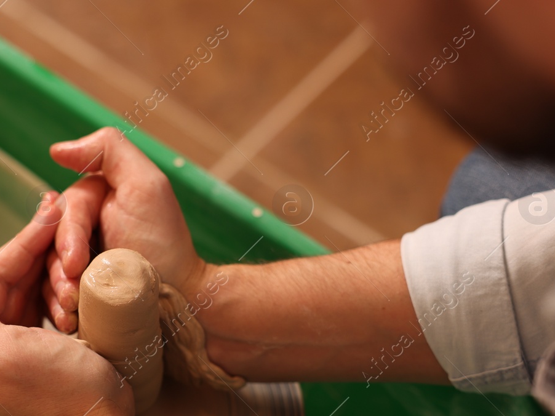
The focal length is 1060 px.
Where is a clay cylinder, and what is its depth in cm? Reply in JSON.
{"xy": [125, 319], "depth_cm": 62.0}
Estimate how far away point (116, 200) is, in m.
0.738
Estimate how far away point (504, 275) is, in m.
0.679
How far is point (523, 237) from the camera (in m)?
0.677
